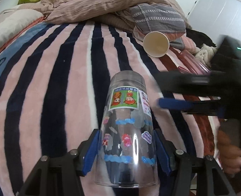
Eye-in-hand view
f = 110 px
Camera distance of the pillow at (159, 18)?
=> About 34.3cm
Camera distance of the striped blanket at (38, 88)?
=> About 13.0cm
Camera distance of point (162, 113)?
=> About 18.3cm
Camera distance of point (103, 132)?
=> About 9.9cm
